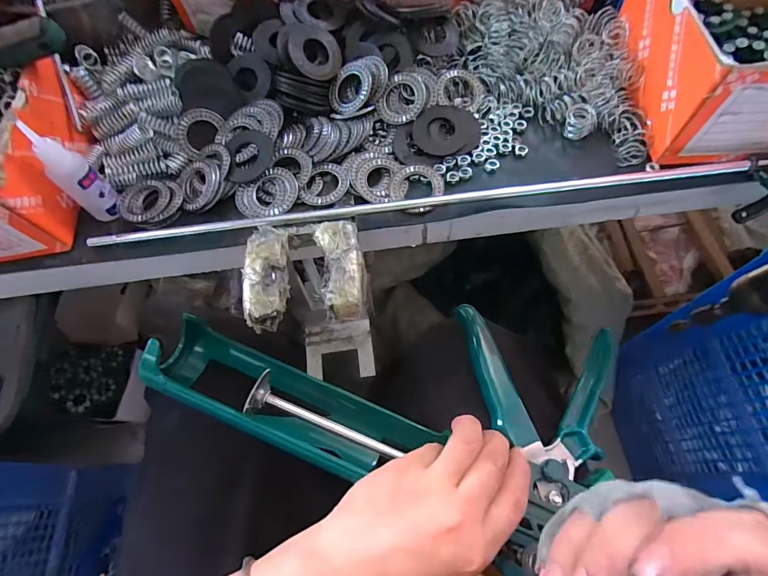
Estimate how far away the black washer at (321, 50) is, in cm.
32.8
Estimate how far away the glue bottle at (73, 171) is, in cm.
28.1
